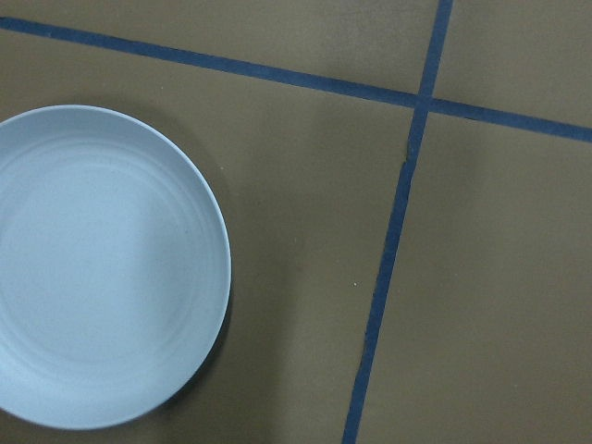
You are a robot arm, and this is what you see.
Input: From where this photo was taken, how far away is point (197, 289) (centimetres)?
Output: About 31 cm.
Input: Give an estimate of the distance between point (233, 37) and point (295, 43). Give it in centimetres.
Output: About 5 cm.
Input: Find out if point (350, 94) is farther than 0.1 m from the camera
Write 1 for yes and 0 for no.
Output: 1
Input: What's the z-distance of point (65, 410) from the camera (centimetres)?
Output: About 31 cm.
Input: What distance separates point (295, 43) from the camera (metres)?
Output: About 0.32 m.
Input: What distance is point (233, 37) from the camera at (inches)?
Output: About 13 in.
